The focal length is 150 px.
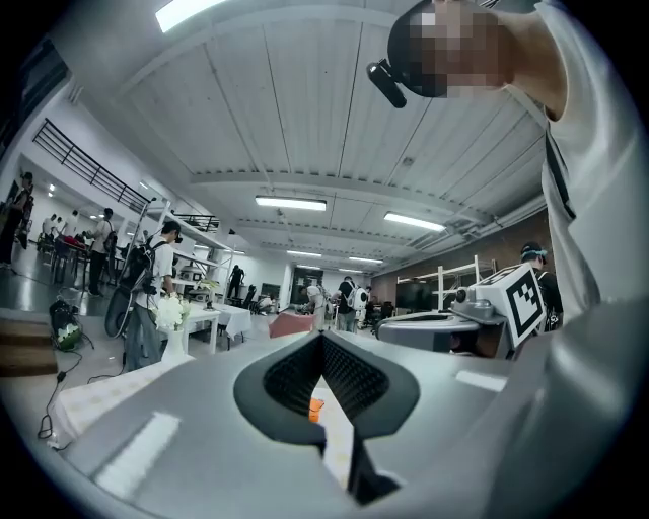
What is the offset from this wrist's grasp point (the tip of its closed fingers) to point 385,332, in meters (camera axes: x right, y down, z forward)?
(0.060, 0.027, 0.034)

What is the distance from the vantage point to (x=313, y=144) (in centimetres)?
167.3

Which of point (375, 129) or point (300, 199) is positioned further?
point (300, 199)

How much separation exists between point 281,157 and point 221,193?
185.3cm

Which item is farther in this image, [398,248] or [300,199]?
[398,248]

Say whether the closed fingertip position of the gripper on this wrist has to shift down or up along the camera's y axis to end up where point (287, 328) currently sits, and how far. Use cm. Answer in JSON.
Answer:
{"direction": "down", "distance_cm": 100.2}

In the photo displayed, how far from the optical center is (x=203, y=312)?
4.940 ft

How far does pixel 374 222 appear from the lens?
11.403 ft

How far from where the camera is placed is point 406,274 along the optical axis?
15.946 feet

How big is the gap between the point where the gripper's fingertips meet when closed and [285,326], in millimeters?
2262

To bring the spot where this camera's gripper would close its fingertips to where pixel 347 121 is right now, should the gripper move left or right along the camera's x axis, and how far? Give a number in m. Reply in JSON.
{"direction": "right", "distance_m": 0.278}

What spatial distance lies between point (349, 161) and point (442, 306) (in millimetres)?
3475

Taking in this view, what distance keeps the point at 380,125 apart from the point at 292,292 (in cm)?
479.5

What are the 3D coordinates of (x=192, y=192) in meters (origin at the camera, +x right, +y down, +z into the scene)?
(-2.600, -1.313, 2.418)

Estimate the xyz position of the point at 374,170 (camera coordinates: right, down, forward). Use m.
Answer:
(0.779, -1.246, 1.974)

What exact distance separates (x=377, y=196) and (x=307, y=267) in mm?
3476

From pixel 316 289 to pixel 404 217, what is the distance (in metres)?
2.604

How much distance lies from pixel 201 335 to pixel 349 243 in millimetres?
4469

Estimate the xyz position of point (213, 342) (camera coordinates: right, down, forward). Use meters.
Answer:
(-1.377, 1.099, 1.577)

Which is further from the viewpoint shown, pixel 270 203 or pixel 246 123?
pixel 270 203

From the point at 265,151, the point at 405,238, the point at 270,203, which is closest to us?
the point at 265,151

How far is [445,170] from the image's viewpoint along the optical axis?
5.366 ft

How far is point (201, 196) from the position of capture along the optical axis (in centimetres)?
263.7

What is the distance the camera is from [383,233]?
157.57 inches

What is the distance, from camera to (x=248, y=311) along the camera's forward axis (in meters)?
2.742

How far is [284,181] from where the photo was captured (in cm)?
216.3

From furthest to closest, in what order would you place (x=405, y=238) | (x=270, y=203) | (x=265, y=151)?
(x=405, y=238), (x=270, y=203), (x=265, y=151)
